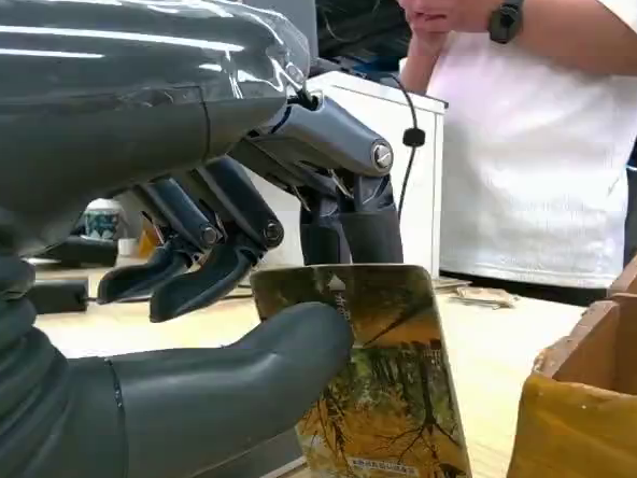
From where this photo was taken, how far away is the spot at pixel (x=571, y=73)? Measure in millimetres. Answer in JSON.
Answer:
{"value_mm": 562}
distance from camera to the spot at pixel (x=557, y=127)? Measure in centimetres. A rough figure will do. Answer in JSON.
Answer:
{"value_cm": 58}
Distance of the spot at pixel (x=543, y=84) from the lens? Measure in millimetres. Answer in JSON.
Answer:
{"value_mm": 579}
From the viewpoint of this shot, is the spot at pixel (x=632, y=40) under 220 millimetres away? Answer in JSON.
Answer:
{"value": false}
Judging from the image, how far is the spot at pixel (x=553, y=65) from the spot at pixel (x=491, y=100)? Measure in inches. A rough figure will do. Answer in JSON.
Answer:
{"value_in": 3}
